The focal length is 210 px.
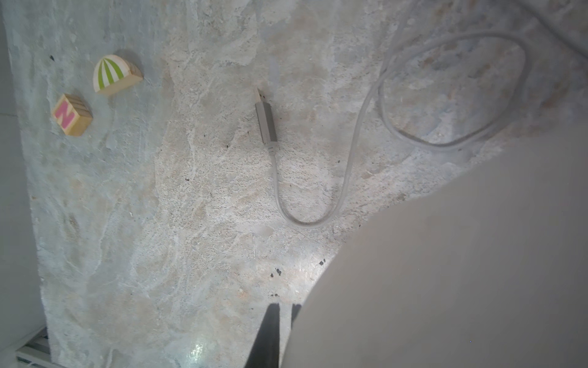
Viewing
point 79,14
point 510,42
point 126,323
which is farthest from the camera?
point 126,323

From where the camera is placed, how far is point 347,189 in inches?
7.42

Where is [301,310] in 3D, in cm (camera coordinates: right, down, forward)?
(0.5, 3.2, 6.2)

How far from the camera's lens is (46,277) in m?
0.298

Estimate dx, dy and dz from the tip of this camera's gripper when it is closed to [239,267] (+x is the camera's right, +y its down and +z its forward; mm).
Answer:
(-47, 22, 132)

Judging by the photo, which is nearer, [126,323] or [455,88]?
[455,88]

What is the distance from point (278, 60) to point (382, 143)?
0.116m

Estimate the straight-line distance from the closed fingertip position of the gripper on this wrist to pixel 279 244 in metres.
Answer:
0.117

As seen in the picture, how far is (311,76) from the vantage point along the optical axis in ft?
0.592

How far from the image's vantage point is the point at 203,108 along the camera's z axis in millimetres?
207

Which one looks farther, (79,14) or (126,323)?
(126,323)

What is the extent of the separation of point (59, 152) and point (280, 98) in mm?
287

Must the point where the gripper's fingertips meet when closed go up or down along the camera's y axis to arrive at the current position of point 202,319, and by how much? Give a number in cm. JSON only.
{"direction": "down", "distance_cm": 8.7}

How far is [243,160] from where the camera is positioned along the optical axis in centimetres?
20.6

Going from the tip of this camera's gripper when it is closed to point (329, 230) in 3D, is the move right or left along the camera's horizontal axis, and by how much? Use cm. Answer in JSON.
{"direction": "right", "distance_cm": 4.5}

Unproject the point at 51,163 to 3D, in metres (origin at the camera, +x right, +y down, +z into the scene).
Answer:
(-0.295, -0.040, 0.261)

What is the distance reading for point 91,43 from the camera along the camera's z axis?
223 millimetres

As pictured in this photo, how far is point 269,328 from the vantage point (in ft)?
0.253

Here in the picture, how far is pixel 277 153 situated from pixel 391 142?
10.1cm

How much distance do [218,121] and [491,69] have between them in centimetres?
22.7

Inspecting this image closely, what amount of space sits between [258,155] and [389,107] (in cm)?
12.2

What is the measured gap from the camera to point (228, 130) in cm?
20.5

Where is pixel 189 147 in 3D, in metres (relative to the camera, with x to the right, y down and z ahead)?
(-0.099, -0.048, 0.217)

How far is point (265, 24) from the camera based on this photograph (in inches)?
7.17

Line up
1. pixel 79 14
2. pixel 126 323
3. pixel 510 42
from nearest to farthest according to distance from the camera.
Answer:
pixel 510 42, pixel 79 14, pixel 126 323

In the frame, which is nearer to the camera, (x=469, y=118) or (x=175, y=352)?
(x=469, y=118)

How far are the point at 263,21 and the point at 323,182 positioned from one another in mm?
144
